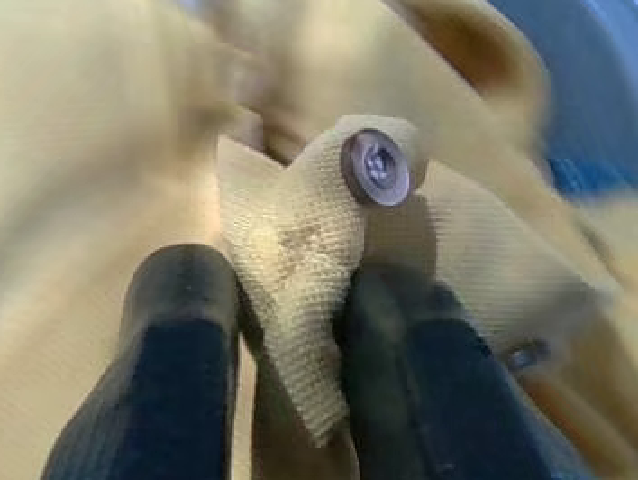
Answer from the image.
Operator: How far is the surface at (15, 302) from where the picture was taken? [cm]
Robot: 10.5 cm
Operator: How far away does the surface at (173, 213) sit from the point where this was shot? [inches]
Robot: 4.6 in
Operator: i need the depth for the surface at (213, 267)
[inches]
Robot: 3.5 in
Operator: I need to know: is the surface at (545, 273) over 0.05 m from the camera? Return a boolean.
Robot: true
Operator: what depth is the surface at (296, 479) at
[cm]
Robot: 9.0 cm
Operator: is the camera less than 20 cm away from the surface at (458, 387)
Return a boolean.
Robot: true
